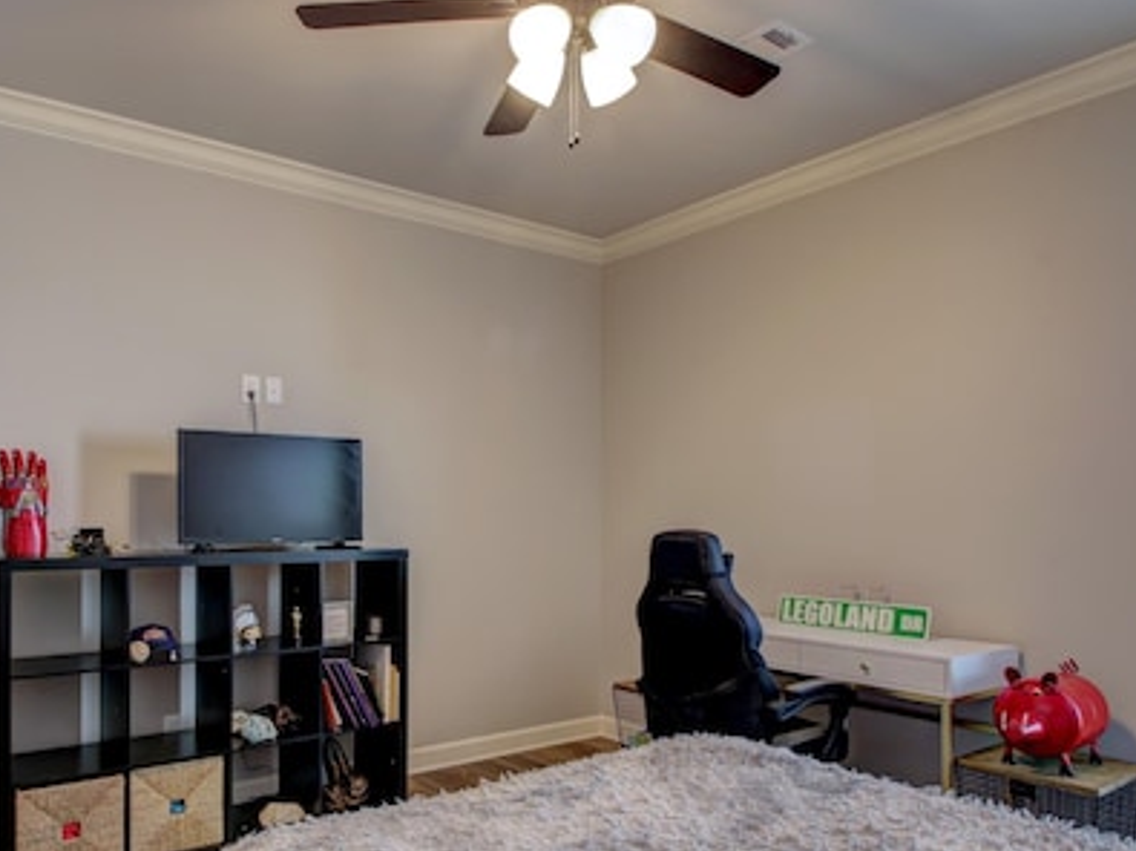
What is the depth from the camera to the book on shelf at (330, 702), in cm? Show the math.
Opposite edges: (320, 678), (337, 733)
Real span across the line of sight ≈ 21.8 cm
Span in the image = √((337 - 320)² + (733 - 678)²) = 58 px
Focal length ≈ 890 px
Depth = focal length × real span / span in the image = 890 × 21.8 / 58 = 334.5 cm
